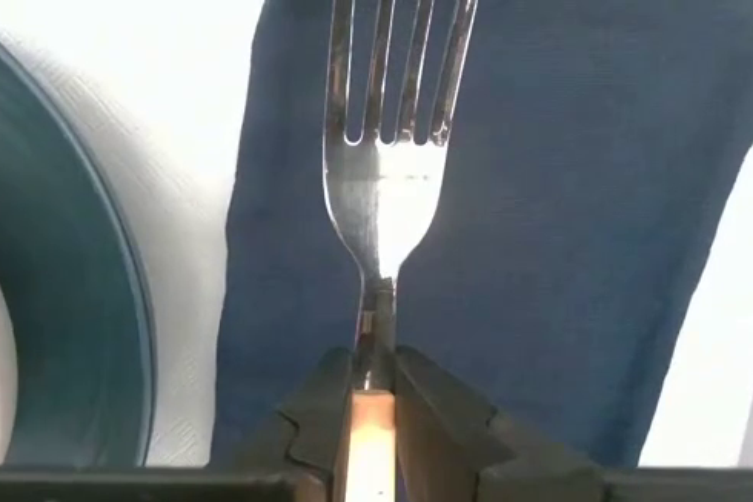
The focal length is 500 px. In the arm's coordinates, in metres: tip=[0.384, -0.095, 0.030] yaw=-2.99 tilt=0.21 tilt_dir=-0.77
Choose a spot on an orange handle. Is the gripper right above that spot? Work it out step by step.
Orange handle: at (368, 422)
Where the gripper would land: (373, 320)
Error right in the image ≈ 0.001 m
Error up in the image ≈ -0.005 m
Image right, in the arm's axes = (cos(yaw), sin(yaw)) = (cos(-2.99), sin(-2.99)) = (-0.989, -0.151)
Image up, in the arm's axes = (-sin(yaw), cos(yaw)) = (0.151, -0.989)
Move = error right × image right + error up × image up = 0.001 × (-0.989, -0.151) + (-0.005) × (0.151, -0.989) = (-0.002, 0.005) m
Target = tip + move = (0.384, -0.095) + (-0.002, 0.005) = (0.382, -0.090) m
Distance to move = √((-0.002)² + 0.005²) = 0.005 m
Lined up (within 0.02 m)? 0.005 < 0.02, so yes
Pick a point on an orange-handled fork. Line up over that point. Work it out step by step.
Orange-handled fork: at (394, 138)
Where the gripper would land: (373, 320)
Error right in the image ≈ 0.004 m
Error up in the image ≈ 0.048 m
Image right, in the arm's axes = (cos(yaw), sin(yaw)) = (cos(-2.99), sin(-2.99)) = (-0.989, -0.151)
Image up, in the arm's axes = (-sin(yaw), cos(yaw)) = (0.151, -0.989)
Move = error right × image right + error up × image up = 0.004 × (-0.989, -0.151) + 0.048 × (0.151, -0.989) = (0.003, -0.048) m
Target = tip + move = (0.384, -0.095) + (0.003, -0.048) = (0.387, -0.143) m
Distance to move = √(0.003² + (-0.048)²) = 0.048 m
Lined up to begin with (within 0.02 m)? 0.048 ≥ 0.02, so no
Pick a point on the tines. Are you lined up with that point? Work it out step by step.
Tines: at (415, 71)
Where the gripper would land: (373, 320)
Error right in the image ≈ 0.010 m
Error up in the image ≈ 0.062 m
Image right, in the arm's axes = (cos(yaw), sin(yaw)) = (cos(-2.99), sin(-2.99)) = (-0.989, -0.151)
Image up, in the arm's axes = (-sin(yaw), cos(yaw)) = (0.151, -0.989)
Move = error right × image right + error up × image up = 0.010 × (-0.989, -0.151) + 0.062 × (0.151, -0.989) = (-0.001, -0.063) m
Target = tip + move = (0.384, -0.095) + (-0.001, -0.063) = (0.383, -0.158) m
Distance to move = √((-0.001)² + (-0.063)²) = 0.063 m
Lined up (within 0.02 m)? 0.063 ≥ 0.02, so no
